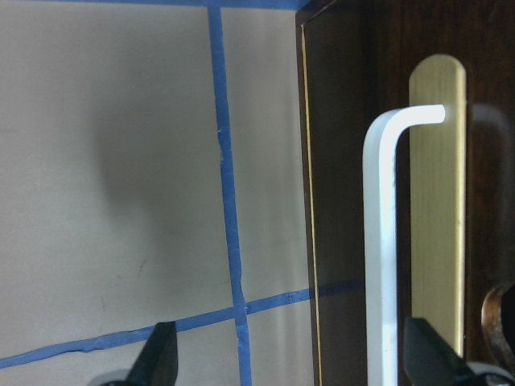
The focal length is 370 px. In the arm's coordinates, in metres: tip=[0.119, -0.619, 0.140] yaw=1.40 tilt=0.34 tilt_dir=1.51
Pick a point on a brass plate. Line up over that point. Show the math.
Brass plate: pixel (438, 200)
Going straight down, the gripper lands at: (217, 255)
Offset right in the image ≈ 0.063 m
Offset up in the image ≈ 0.052 m
Image right, in the arm's axes = (cos(yaw), sin(yaw)) = (cos(1.40), sin(1.40)) = (0.170, 0.985)
Image up, in the arm's axes = (-sin(yaw), cos(yaw)) = (-0.985, 0.170)
Move = offset right * image right + offset up * image up = 0.063 * (0.170, 0.985) + 0.052 * (-0.985, 0.170) = (-0.041, 0.071) m
Goal = tip + move = (0.119, -0.619) + (-0.041, 0.071) = (0.078, -0.548) m
Distance to move = sqrt((-0.041)^2 + 0.071^2) = 0.082 m
Lined up before the move (within 0.02 m)? 0.082 >= 0.02, so no
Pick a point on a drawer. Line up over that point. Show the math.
Drawer: pixel (337, 161)
Going straight down, the gripper lands at: (217, 255)
Offset right in the image ≈ 0.073 m
Offset up in the image ≈ 0.071 m
Image right, in the arm's axes = (cos(yaw), sin(yaw)) = (cos(1.40), sin(1.40)) = (0.170, 0.985)
Image up, in the arm's axes = (-sin(yaw), cos(yaw)) = (-0.985, 0.170)
Move = offset right * image right + offset up * image up = 0.073 * (0.170, 0.985) + 0.071 * (-0.985, 0.170) = (-0.058, 0.084) m
Goal = tip + move = (0.119, -0.619) + (-0.058, 0.084) = (0.061, -0.535) m
Distance to move = sqrt((-0.058)^2 + 0.084^2) = 0.102 m
Lined up before the move (within 0.02 m)? 0.102 >= 0.02, so no
